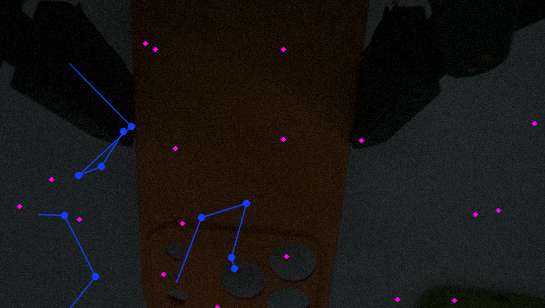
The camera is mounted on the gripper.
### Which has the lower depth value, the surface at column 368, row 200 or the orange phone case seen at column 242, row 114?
The orange phone case seen at column 242, row 114.

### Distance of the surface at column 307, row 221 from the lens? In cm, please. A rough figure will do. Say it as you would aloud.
Nine centimetres.

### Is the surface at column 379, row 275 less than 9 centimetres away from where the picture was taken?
No.

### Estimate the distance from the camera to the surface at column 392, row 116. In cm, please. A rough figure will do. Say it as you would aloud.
Seven centimetres.

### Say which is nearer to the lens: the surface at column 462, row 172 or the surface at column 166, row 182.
The surface at column 166, row 182.

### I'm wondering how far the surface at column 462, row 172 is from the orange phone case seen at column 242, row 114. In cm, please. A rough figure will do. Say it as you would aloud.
Twelve centimetres.

